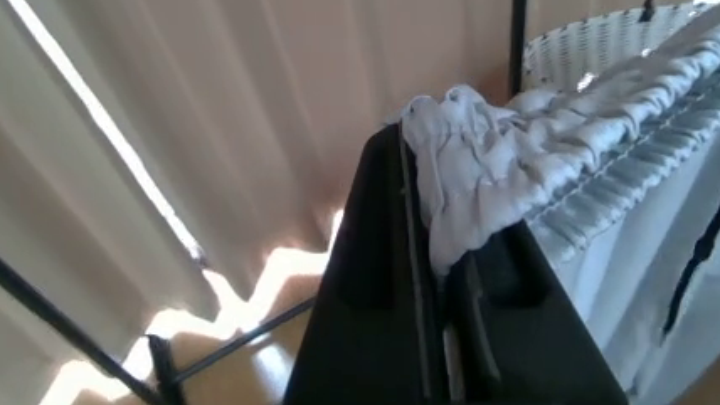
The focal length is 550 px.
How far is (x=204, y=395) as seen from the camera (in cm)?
110.6

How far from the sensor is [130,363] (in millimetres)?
1152

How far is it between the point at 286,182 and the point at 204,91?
266 millimetres

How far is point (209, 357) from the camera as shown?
1.142 metres

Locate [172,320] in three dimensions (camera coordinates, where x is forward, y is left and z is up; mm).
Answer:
(1186, 389, -244)

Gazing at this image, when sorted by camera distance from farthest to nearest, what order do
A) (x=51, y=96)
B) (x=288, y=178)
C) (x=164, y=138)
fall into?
1. (x=288, y=178)
2. (x=164, y=138)
3. (x=51, y=96)

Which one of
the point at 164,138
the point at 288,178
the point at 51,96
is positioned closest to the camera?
the point at 51,96

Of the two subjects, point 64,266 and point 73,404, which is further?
point 73,404

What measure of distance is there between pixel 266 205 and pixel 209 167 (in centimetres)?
16.7

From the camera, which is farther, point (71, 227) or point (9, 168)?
point (71, 227)

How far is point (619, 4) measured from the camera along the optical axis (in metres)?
1.225

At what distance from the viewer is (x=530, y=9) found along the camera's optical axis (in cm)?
108.4

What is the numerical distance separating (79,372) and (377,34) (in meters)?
0.901

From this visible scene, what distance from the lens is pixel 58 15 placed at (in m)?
0.656

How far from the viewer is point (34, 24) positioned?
2.153ft

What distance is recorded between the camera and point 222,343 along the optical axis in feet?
3.817

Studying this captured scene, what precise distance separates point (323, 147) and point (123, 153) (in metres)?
0.374

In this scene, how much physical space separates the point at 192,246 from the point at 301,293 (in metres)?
0.273

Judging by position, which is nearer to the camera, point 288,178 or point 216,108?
point 216,108

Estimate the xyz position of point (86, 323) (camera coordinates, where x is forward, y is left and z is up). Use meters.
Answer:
(1.036, 0.495, -0.219)

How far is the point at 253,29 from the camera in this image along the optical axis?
2.726 feet

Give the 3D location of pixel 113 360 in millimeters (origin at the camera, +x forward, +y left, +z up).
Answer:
(867, 373, -239)

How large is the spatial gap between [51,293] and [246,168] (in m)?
0.380
